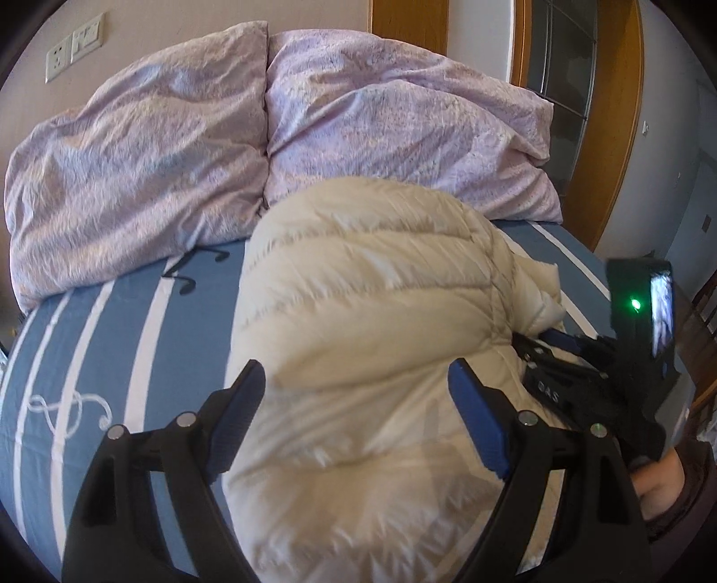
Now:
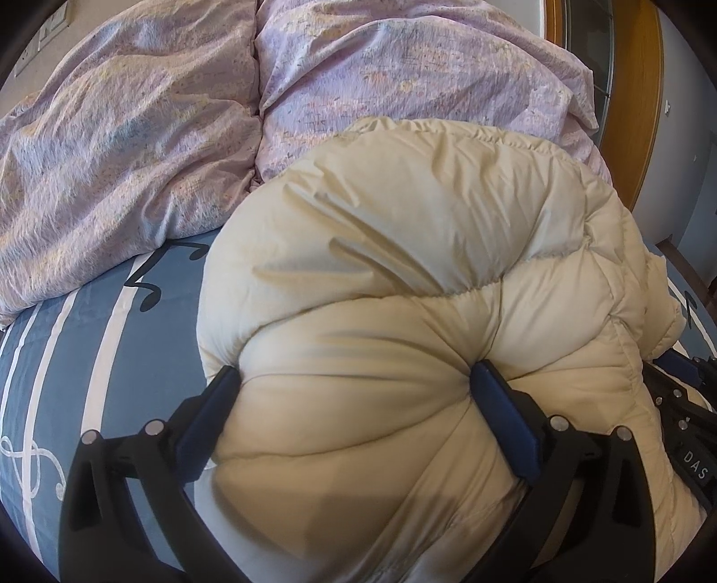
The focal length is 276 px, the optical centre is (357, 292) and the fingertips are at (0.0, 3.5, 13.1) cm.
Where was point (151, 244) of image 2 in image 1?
[182, 248]
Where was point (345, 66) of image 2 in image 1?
[331, 126]
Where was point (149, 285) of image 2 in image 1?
[185, 278]
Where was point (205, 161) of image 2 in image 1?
[228, 190]
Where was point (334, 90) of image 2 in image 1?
[322, 144]
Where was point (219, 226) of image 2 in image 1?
[238, 239]
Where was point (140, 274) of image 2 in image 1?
[174, 269]
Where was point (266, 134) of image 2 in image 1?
[272, 172]
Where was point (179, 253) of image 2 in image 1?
[206, 256]
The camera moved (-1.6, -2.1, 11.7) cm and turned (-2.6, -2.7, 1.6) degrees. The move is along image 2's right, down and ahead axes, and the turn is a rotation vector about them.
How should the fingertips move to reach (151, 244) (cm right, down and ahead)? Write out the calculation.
Same point in image 1: (182, 248)
Lens distortion: too large to triangulate
Depth by eye ≈ 24.2 cm
Right of the camera ≈ -23.0 cm
Down from the camera ≈ -5.4 cm
Offset = (right, down, depth) - fingertips = (-23.0, -5.4, 24.2) - (0.0, 3.5, 13.1) = (-23.0, -8.9, 11.1) cm
Between the fingers? no
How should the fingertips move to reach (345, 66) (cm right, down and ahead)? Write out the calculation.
Same point in image 1: (331, 126)
Lens distortion: too large to triangulate
Depth by eye ≈ 20.1 cm
Right of the camera ≈ -1.1 cm
Down from the camera ≈ -21.9 cm
Offset = (right, down, depth) - fingertips = (-1.1, -21.9, 20.1) - (0.0, 3.5, 13.1) = (-1.1, -25.4, 7.0) cm
Between the fingers? no
